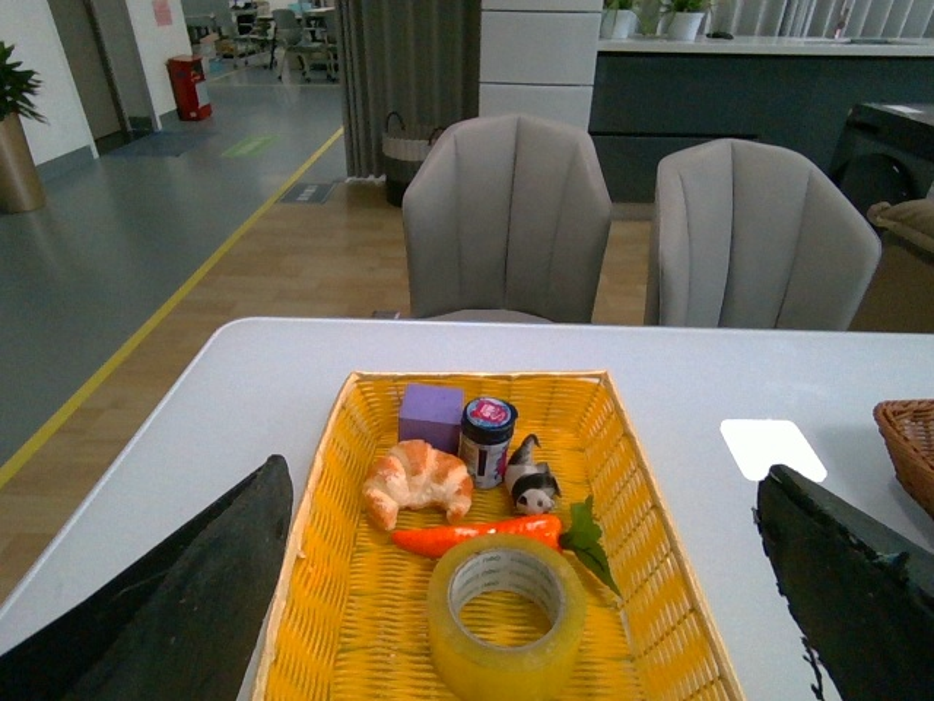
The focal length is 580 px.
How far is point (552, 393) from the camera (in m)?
0.611
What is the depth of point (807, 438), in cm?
63.7
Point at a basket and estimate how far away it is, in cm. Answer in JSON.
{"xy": [345, 627], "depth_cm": 42.4}
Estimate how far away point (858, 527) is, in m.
0.081
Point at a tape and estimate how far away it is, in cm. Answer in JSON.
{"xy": [477, 671], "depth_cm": 36.2}
